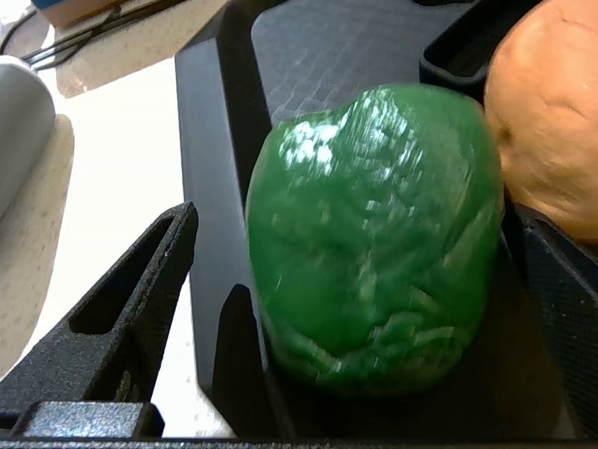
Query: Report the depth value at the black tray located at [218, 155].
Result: It's roughly 17.9 centimetres from the lens.
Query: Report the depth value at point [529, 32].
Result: It's roughly 11.6 centimetres from the lens.
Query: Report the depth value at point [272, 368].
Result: It's roughly 13.0 centimetres from the lens.
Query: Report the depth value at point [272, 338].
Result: It's roughly 11.6 centimetres from the lens.
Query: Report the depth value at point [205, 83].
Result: It's roughly 20.5 centimetres from the lens.
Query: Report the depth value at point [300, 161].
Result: It's roughly 11.1 centimetres from the lens.
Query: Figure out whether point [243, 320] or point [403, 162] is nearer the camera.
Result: Looks like point [403, 162].
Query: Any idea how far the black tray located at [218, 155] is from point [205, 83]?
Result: The distance is about 4.9 centimetres.
